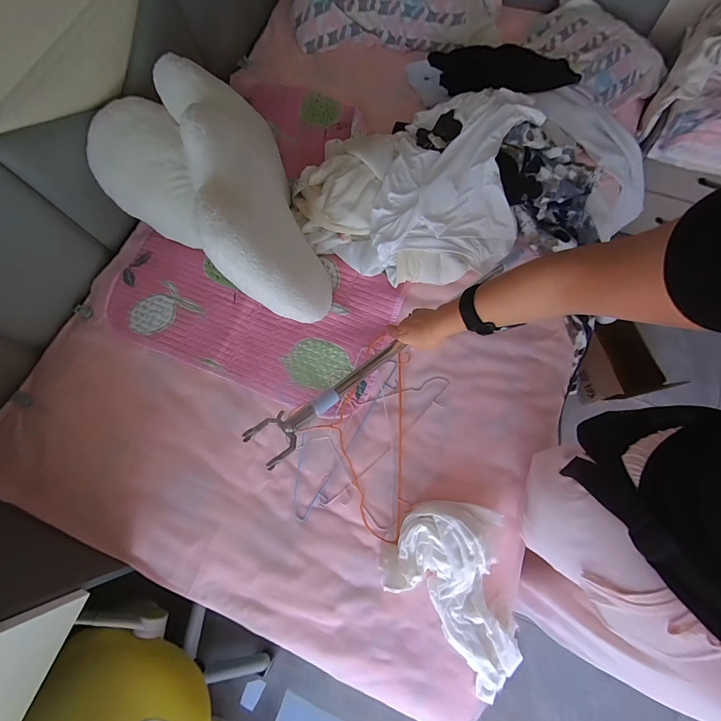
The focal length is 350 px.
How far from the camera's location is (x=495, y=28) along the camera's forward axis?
1.029 meters

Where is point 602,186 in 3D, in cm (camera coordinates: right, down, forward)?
(64.2, -46.1, 93.0)

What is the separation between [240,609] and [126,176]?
3.149ft

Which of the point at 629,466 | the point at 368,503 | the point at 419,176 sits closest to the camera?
the point at 629,466

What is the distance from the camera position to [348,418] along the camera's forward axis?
0.782 metres

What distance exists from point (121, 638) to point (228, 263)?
0.831m

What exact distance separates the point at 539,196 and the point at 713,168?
0.559m

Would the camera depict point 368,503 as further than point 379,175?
No

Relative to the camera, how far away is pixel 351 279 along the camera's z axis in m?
0.869

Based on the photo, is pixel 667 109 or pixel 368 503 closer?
pixel 368 503

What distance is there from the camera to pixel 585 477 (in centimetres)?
40.9

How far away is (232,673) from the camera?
3.143ft

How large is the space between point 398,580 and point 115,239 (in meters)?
1.051

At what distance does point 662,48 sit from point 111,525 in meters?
1.947

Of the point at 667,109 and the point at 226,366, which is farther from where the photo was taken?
the point at 667,109

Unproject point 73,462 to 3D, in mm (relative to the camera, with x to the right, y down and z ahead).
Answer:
(-637, 227, 779)

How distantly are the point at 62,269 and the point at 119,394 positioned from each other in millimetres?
353

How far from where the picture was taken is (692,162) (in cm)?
94.7

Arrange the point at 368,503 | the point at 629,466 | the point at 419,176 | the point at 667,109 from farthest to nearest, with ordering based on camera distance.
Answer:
the point at 667,109, the point at 419,176, the point at 368,503, the point at 629,466

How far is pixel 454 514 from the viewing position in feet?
2.152

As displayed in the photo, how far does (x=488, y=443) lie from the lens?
0.756 m

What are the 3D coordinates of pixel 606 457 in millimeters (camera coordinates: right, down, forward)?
(282, 112, 403)

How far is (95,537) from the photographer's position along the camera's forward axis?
0.730 metres
